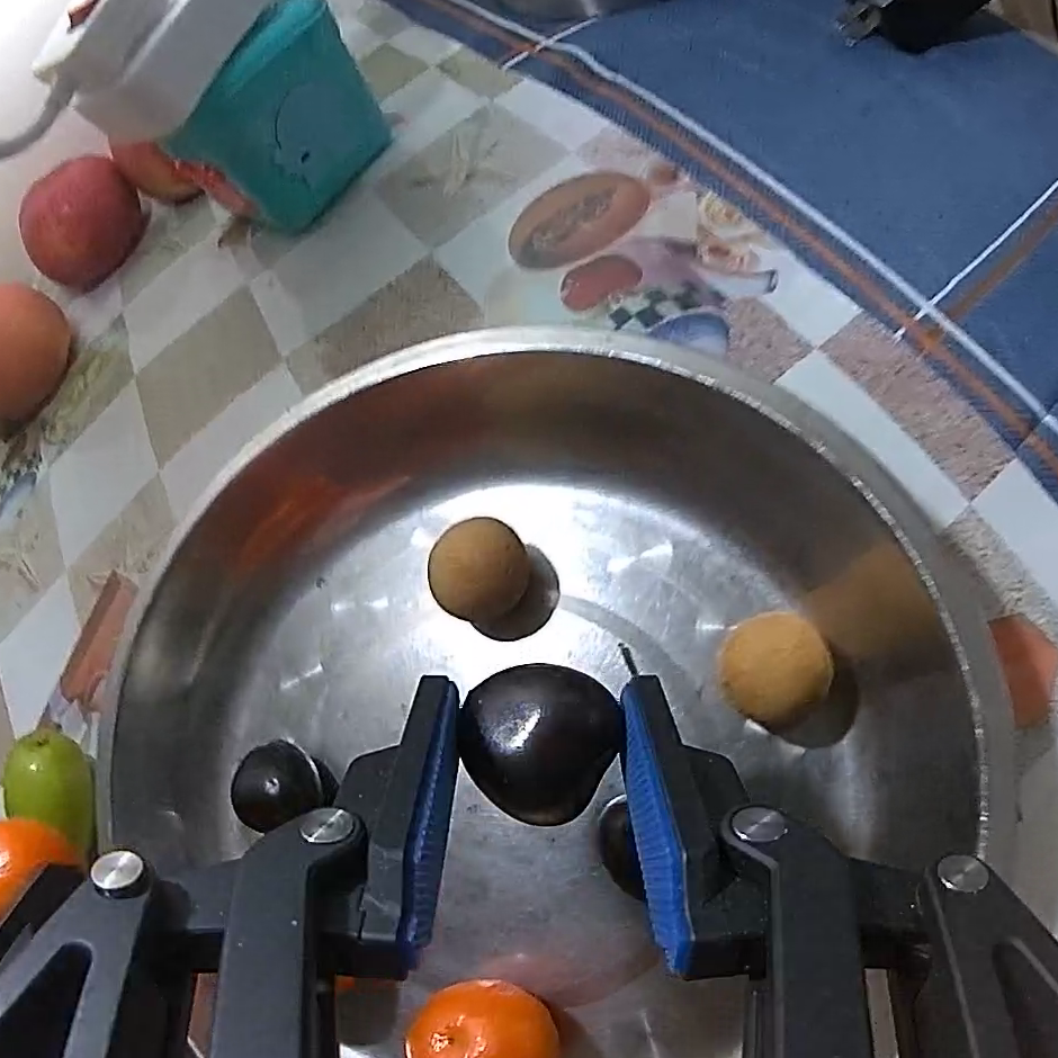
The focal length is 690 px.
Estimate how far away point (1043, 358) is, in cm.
15.9
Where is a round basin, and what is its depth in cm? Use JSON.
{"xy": [176, 580], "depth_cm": 18.6}
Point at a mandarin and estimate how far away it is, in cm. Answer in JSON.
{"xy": [482, 1048], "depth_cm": 12.0}
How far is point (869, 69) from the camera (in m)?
0.215
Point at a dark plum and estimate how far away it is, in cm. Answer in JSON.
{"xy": [541, 743], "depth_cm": 10.8}
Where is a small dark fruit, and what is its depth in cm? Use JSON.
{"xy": [277, 788], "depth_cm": 16.4}
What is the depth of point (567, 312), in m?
0.211
